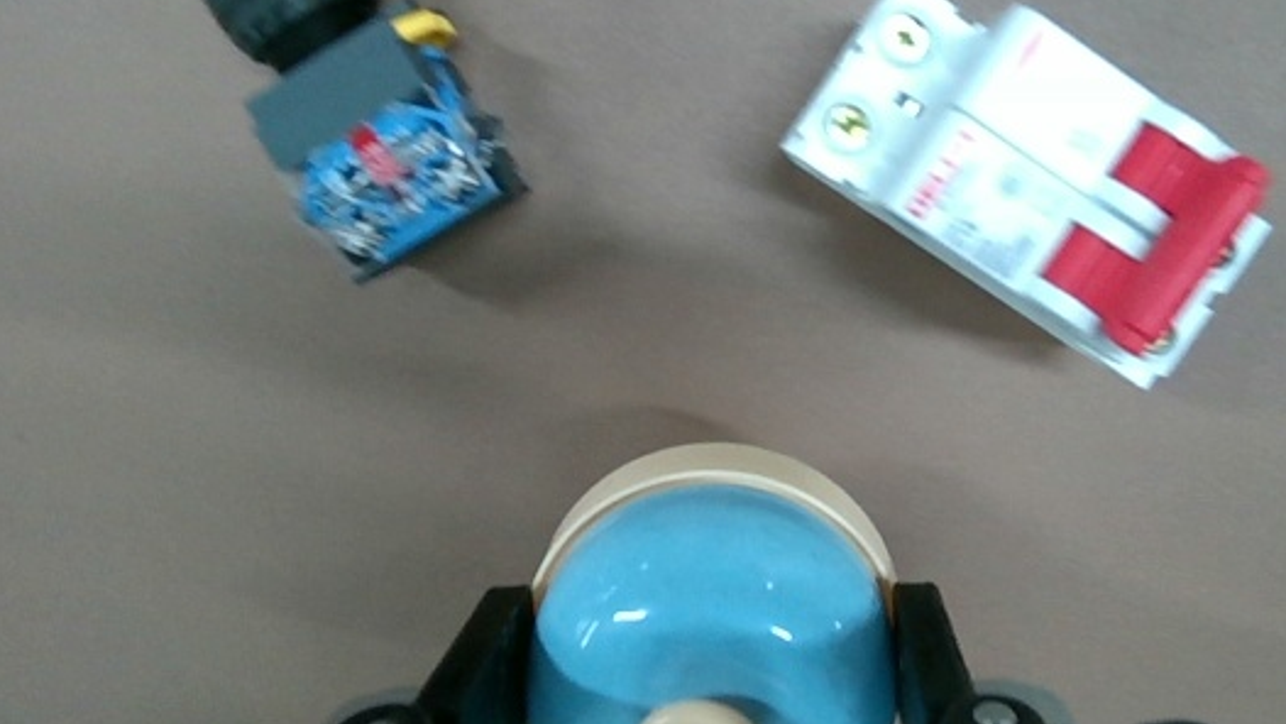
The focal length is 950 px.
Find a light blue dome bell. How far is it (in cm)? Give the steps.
Position in the image: (710, 671)
Edges: (534, 655), (891, 655)
Apparent span = 891 - 534 = 357 px
Physical span ≈ 5.2 cm
Depth = focal length * physical span / apparent span = 950 * 5.2 / 357 = 13.8 cm
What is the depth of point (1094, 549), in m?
0.210
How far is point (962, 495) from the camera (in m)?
0.208
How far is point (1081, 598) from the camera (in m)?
0.211
